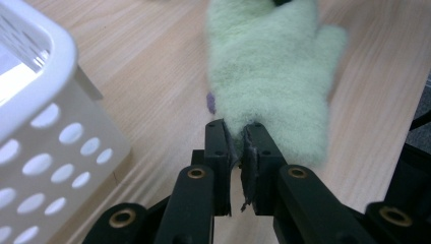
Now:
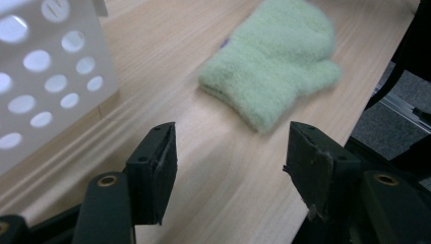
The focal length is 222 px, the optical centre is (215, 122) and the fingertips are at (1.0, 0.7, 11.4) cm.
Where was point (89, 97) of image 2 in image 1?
[101, 169]
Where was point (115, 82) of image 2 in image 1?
[126, 143]
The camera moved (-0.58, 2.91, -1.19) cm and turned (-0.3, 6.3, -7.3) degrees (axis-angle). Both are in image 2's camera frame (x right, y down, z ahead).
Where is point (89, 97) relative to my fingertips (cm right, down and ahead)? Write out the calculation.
In image 1: (101, 169)
Lens distortion: small
With the camera's turn undone = (101, 169) rotated by (0.3, -6.3, 7.3) degrees = (63, 153)
Shift in y = 153 - 97 = 56 px
Pixels from centre = 153 - 122 = 31 px
Depth = (focal length * move down - pixels from centre * move ahead) / shift = (222 * 2.91 - 31 * (-1.19)) / 56 = (646.02 - (-36.89)) / 56 = 682.91 / 56 = 12.2 cm
Right of the camera = (x - centre x) * depth / focal length = (89 - 215) * 12.2 / 222 = -6.9 cm
Down from the camera = (y - centre y) * depth / focal length = (97 - 122) * 12.2 / 222 = -1.4 cm
From the fingertips = (right, down, depth) - fingertips = (-6.9, -1.4, 12.2) - (1.0, 0.7, 11.4) = (-7.9, -2.1, 0.8) cm
Between the fingers? no
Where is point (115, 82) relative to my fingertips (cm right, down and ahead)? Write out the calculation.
In image 1: (126, 143)
Lens distortion: small
With the camera's turn undone = (126, 143) rotated by (0.3, -6.3, 7.3) degrees = (94, 129)
Shift in y = 129 - 82 = 47 px
Pixels from centre = 129 - 122 = 7 px
Depth = (focal length * move down - pixels from centre * move ahead) / shift = (222 * 2.91 - 7 * (-1.19)) / 47 = (646.02 - (-8.33)) / 47 = 654.35 / 47 = 13.9 cm
Right of the camera = (x - centre x) * depth / focal length = (115 - 215) * 13.9 / 222 = -6.3 cm
Down from the camera = (y - centre y) * depth / focal length = (82 - 122) * 13.9 / 222 = -2.5 cm
From the fingertips = (right, down, depth) - fingertips = (-6.3, -2.5, 13.9) - (1.0, 0.7, 11.4) = (-7.3, -3.2, 2.5) cm
Between the fingers? no
